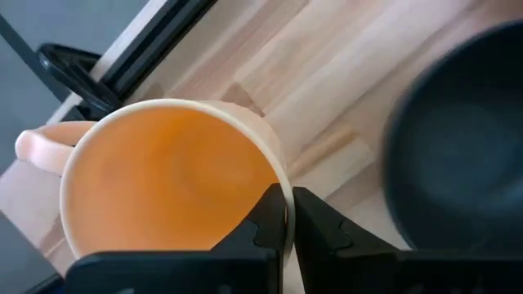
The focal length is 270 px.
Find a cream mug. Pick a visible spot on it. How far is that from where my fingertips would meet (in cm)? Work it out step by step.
Where the fingertips would meet: pixel (288, 196), depth: about 11.0 cm
Cream mug: pixel (169, 168), depth: about 14.7 cm
Ahead = object depth - fingertip depth = 14.7 - 11.0 = 3.7 cm
Right of the fingertips: about -6.2 cm
Down from the fingertips: about -0.9 cm
Straight-line distance = sqrt(ahead^2 + right^2 + down^2) = sqrt(3.7^2 + (-6.2)^2 + (-0.9)^2) = 7.3 cm
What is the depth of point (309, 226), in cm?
7.4
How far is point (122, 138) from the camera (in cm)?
10.7
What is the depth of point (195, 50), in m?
0.26
